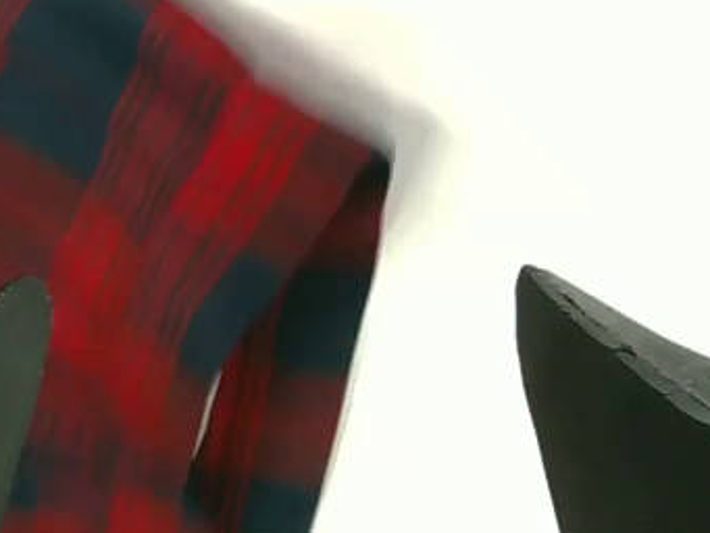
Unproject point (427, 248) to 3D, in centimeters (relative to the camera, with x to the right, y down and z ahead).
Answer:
(2.4, -0.6, 28.1)

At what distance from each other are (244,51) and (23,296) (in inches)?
5.90

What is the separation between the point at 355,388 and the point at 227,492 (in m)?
0.057

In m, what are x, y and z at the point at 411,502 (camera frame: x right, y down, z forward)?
(0.020, 0.087, 0.315)

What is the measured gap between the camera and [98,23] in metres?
0.250

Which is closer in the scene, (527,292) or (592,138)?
(527,292)

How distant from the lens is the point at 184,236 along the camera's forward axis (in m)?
0.262

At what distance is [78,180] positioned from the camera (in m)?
0.262

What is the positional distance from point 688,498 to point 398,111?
195mm

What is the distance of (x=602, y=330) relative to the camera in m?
0.113

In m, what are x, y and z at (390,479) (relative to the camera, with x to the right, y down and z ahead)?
(0.013, 0.078, 0.313)

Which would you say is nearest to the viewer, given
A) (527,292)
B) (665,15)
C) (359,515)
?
(527,292)

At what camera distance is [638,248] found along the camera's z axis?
0.900 feet

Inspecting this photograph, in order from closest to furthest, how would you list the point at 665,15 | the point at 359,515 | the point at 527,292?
the point at 527,292 → the point at 665,15 → the point at 359,515

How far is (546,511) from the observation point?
0.311 meters

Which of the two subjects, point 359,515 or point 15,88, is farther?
point 359,515

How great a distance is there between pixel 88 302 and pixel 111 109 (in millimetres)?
64

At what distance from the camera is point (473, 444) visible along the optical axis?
30.5 cm

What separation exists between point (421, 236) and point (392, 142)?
1.32 inches

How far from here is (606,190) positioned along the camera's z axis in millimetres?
269

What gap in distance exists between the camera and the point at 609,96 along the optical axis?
25.9cm

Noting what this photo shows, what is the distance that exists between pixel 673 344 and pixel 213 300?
0.181 m

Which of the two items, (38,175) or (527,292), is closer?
(527,292)
